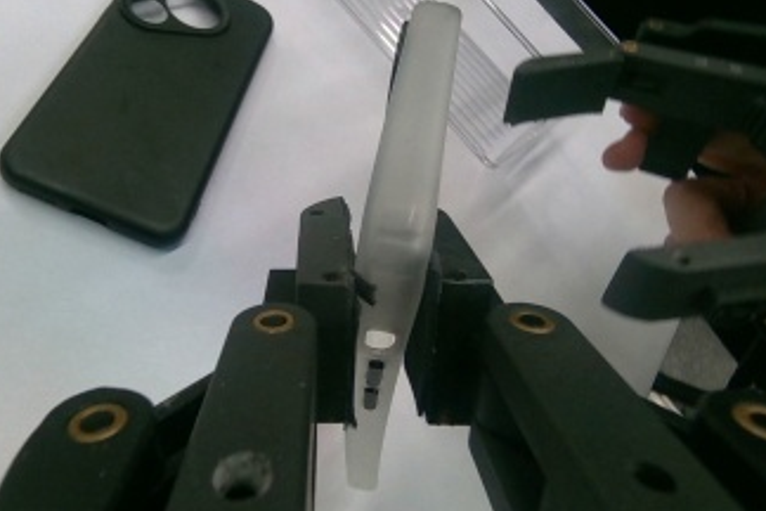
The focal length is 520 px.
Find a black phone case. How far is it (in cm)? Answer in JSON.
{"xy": [112, 147], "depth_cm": 21.7}
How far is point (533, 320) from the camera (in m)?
0.075
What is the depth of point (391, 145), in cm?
9.0
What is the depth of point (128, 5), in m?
0.250
